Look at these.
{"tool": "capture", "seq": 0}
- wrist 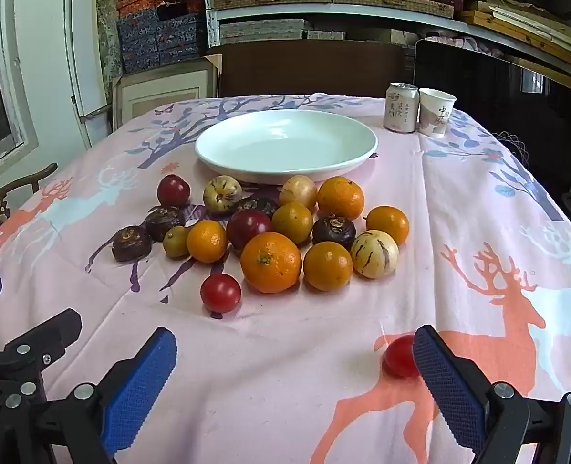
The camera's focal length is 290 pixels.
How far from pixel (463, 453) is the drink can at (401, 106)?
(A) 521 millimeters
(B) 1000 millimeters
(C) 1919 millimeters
A
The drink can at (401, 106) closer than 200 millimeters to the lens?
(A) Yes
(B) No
B
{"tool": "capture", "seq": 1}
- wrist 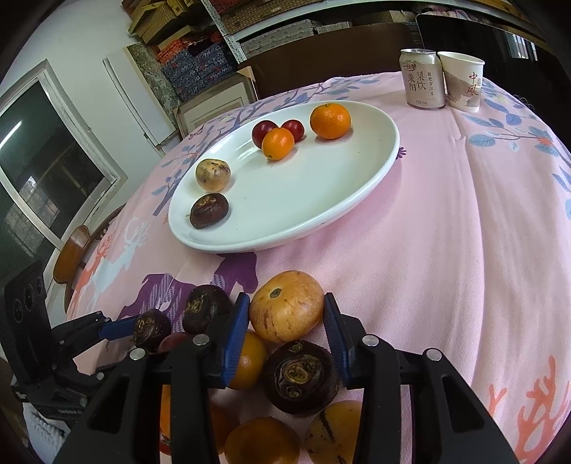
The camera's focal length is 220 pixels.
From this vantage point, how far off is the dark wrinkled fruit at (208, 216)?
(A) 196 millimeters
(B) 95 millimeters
A
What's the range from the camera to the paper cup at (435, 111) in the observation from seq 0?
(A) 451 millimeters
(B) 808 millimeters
A
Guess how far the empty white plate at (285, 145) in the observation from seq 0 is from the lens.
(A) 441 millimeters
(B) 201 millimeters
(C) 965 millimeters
A
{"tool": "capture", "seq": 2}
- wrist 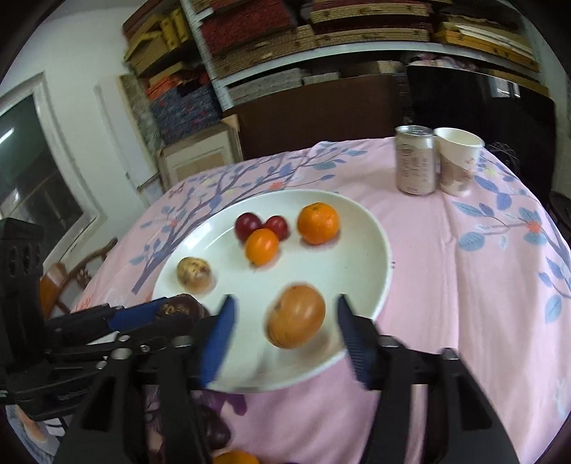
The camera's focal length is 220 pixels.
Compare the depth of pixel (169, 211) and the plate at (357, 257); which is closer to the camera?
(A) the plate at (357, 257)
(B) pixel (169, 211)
A
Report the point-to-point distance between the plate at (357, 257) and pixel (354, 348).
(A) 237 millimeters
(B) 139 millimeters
B
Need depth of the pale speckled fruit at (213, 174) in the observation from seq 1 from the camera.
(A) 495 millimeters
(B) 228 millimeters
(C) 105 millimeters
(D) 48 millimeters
B
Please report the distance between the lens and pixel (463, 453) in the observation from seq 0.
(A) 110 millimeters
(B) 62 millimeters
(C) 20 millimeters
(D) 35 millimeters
A
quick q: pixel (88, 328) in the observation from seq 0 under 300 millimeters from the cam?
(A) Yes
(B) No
A
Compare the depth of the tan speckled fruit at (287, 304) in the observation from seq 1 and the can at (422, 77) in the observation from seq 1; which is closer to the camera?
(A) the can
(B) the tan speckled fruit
B
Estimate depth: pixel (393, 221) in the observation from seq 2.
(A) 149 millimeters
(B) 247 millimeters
B
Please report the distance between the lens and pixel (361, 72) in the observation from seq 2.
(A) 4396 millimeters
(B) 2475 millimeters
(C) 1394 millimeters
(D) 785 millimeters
D
